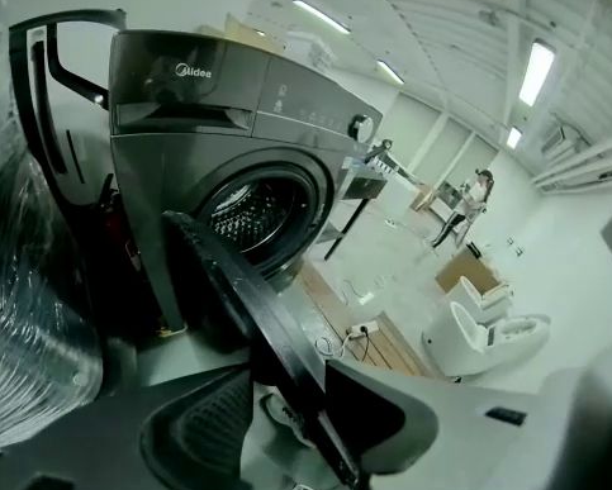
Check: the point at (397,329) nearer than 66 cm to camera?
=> nope
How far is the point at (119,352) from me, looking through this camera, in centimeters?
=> 35.7 cm, roughly.
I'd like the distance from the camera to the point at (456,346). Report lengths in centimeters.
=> The camera is 121.9 cm from the point at (456,346).
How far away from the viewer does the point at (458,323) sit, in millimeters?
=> Maybe 1252 mm.
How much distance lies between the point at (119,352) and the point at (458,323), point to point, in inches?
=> 79.7 in or so.
